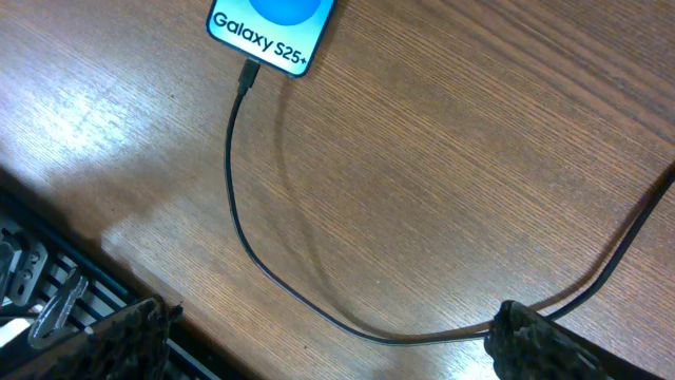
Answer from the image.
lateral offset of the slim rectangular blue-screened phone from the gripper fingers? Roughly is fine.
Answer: left by 0.04 m
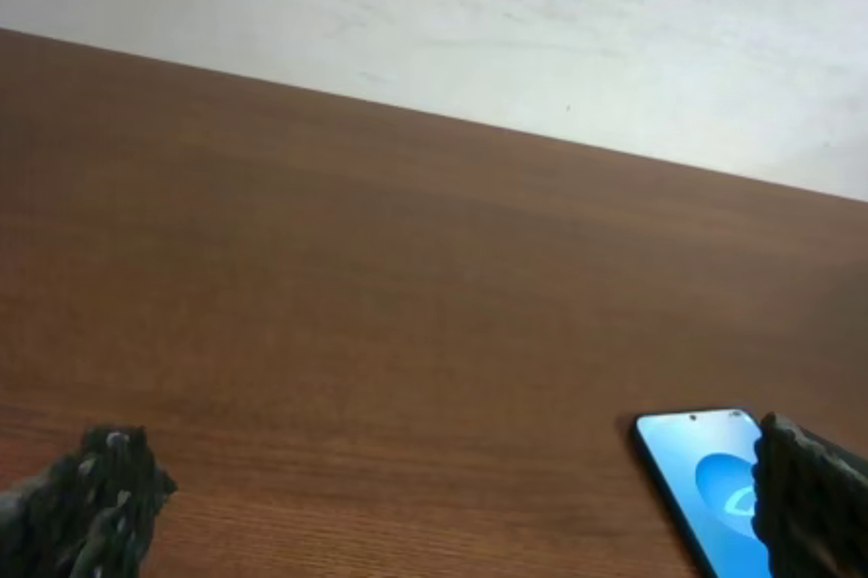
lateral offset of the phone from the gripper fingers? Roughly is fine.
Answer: right by 0.12 m
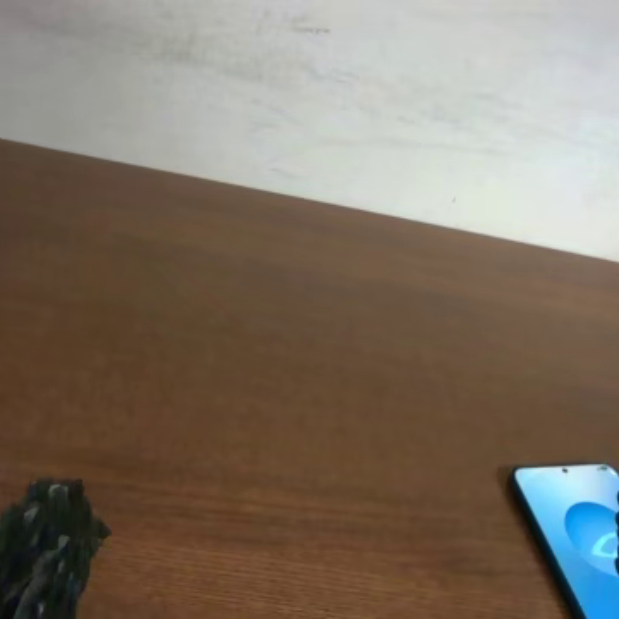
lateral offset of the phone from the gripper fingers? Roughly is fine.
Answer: right by 0.12 m
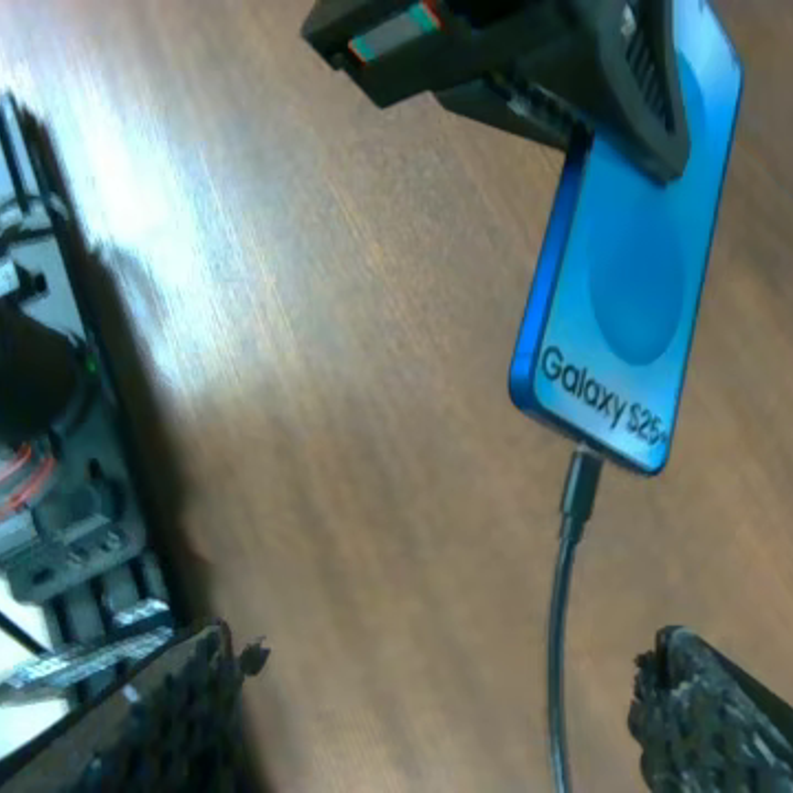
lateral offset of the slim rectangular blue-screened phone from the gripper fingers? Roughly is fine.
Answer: right by 0.05 m
